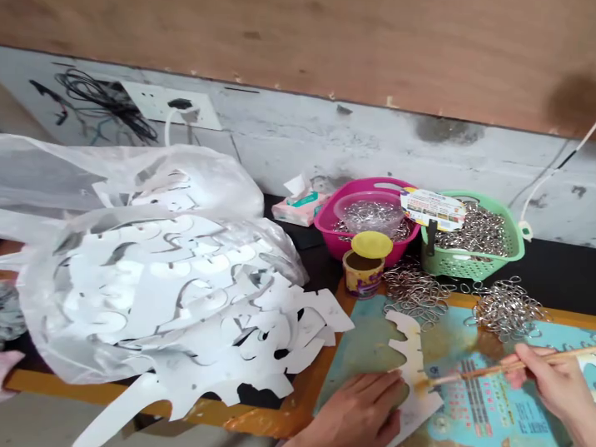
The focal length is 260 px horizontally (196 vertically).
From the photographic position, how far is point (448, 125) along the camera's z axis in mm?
454

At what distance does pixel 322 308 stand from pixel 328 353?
3.52 inches

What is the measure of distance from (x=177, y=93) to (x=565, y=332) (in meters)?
0.964

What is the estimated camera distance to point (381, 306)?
1.422 ft

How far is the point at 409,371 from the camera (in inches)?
12.70

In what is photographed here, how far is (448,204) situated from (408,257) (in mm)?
182

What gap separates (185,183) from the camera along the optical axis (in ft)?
1.987

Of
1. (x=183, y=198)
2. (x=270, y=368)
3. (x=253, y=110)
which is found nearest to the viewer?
(x=270, y=368)

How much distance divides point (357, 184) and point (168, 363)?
1.699ft

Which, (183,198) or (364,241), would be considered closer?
(364,241)

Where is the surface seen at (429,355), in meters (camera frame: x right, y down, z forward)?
(0.192, 0.272, 0.336)

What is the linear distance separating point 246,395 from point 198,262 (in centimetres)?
24.1

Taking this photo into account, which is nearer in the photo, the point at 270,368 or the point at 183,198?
the point at 270,368

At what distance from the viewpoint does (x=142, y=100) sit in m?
0.727

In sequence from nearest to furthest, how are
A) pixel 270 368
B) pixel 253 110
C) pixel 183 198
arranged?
pixel 270 368
pixel 183 198
pixel 253 110

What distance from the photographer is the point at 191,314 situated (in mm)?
372

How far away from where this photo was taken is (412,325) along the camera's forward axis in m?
0.379

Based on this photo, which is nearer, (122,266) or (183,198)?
(122,266)

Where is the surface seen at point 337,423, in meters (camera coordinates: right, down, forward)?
(0.036, 0.296, 0.263)

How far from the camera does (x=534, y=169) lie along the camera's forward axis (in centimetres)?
42.3

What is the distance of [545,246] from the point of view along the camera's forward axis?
2.907 ft

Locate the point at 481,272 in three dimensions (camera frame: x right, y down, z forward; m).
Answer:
(0.337, 0.117, 0.406)

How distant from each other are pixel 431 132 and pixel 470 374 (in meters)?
0.541
